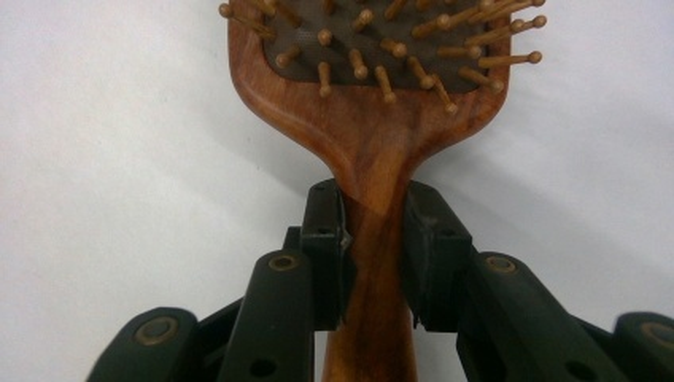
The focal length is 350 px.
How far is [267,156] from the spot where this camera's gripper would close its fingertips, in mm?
39

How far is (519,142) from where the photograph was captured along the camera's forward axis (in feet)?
0.408

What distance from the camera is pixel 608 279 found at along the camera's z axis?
122 millimetres

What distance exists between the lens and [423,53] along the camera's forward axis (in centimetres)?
8.0

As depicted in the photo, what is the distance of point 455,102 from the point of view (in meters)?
0.082

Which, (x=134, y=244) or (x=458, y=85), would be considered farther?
(x=134, y=244)

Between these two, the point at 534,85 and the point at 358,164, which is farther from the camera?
the point at 534,85

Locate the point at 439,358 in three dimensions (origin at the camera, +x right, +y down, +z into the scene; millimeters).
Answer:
(35, 56, 115)

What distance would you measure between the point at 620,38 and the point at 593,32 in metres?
0.010

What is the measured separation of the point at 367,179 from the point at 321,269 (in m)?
0.024

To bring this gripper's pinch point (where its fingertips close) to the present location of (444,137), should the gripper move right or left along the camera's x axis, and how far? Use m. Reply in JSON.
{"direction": "right", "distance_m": 0.017}

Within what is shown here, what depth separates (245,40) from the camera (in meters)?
0.077

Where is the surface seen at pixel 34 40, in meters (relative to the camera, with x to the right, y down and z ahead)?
(-0.107, -0.053, 0.122)

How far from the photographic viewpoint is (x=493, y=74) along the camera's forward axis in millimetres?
82

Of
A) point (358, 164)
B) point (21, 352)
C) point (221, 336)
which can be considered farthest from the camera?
point (21, 352)

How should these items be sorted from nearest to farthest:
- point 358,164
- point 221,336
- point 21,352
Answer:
point 221,336 → point 358,164 → point 21,352

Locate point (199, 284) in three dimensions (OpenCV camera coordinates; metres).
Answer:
(-0.047, 0.032, 0.120)

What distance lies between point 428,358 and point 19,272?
0.143 m

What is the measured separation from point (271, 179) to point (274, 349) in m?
0.080

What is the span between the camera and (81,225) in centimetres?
11.9

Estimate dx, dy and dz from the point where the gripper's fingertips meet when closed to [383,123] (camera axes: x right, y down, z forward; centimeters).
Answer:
(0.2, -2.2, -3.1)

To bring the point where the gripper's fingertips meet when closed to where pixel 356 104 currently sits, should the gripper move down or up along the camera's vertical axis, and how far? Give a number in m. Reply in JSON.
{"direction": "up", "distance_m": 0.027}

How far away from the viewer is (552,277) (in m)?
0.122

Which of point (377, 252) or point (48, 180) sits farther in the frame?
point (48, 180)

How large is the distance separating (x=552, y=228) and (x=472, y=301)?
78 millimetres

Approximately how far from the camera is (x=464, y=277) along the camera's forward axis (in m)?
0.069

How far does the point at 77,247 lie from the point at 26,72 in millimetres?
64
